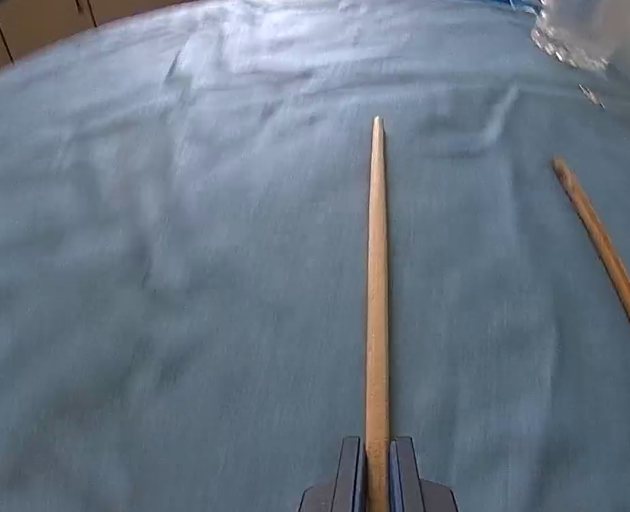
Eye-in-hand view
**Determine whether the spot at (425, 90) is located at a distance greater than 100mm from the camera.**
yes

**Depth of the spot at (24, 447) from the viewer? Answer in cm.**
12.1

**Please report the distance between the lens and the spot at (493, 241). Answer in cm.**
16.9

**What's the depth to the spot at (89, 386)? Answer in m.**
0.136

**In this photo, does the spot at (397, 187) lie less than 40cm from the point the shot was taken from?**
yes

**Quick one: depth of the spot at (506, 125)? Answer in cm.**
22.4

